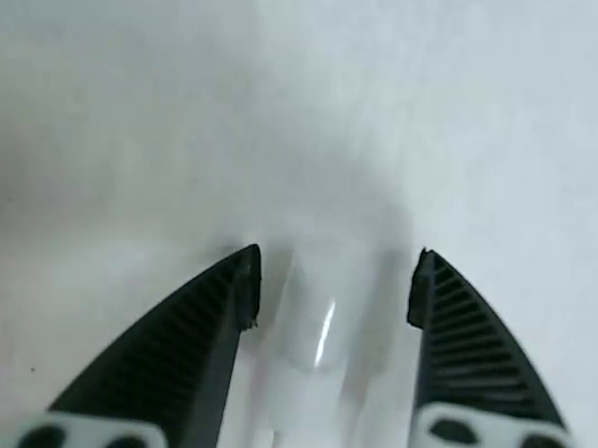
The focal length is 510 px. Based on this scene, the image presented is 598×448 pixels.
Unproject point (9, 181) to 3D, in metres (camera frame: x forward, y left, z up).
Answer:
(0.142, 0.081, 0.012)

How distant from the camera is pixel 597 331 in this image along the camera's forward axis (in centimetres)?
16.3

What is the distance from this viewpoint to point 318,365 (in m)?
0.155

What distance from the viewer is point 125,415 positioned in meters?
0.086

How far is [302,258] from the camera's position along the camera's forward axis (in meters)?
0.150

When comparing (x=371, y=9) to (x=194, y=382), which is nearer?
(x=194, y=382)

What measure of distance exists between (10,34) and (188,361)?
0.322ft

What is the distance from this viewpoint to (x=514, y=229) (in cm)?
15.3

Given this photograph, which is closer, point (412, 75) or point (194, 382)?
point (194, 382)

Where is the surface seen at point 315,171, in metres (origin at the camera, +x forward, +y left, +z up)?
(0.145, -0.005, 0.015)

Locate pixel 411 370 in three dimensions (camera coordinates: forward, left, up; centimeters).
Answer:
(15.7, -3.4, -4.5)

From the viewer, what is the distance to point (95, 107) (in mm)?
137

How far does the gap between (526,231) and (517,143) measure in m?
0.027

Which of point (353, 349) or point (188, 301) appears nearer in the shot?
point (188, 301)

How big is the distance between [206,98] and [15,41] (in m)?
0.051

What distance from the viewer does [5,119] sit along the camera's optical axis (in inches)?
5.39

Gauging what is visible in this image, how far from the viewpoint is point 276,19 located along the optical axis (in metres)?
0.133

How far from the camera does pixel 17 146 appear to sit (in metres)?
0.139

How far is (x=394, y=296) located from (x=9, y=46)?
12.7 cm
